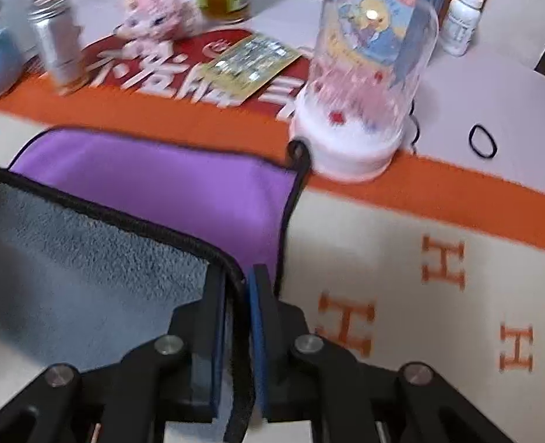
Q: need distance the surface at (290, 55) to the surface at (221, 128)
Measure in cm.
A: 14.5 cm
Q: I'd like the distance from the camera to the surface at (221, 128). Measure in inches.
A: 13.3 in
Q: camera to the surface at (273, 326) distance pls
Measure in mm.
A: 91 mm
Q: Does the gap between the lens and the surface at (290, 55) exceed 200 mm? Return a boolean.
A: True
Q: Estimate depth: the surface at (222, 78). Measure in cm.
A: 36.9 cm
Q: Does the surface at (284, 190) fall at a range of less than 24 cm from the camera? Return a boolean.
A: False
